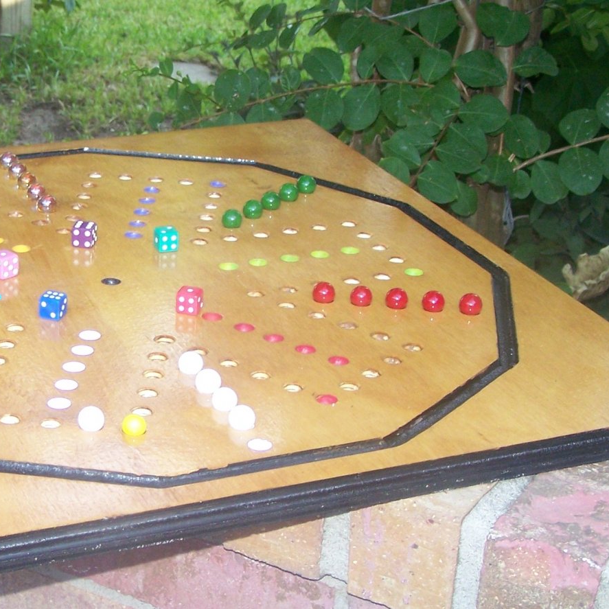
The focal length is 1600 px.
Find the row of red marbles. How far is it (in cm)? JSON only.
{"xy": [397, 298], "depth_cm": 102.4}
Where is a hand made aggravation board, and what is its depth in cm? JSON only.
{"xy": [117, 316], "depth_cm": 100.7}
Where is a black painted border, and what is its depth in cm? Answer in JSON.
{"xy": [114, 475], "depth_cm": 85.3}
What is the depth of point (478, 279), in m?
1.07
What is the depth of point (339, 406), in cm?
91.5
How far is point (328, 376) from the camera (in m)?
0.94
